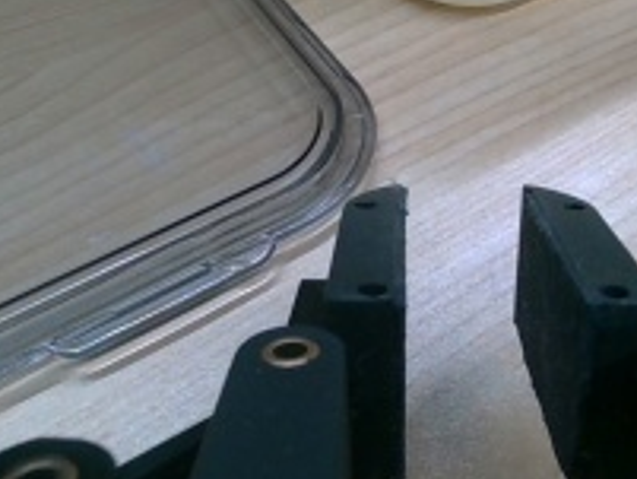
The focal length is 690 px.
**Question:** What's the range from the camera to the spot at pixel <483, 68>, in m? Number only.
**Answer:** 0.164

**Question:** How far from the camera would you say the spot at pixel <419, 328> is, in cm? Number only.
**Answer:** 12.7

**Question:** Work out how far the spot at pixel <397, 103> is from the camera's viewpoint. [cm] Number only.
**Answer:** 15.9

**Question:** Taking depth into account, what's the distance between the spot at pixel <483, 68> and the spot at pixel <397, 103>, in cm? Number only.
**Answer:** 2.4

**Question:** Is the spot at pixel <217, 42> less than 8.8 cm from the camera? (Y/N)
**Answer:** N

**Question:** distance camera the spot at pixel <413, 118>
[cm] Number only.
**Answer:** 15.6

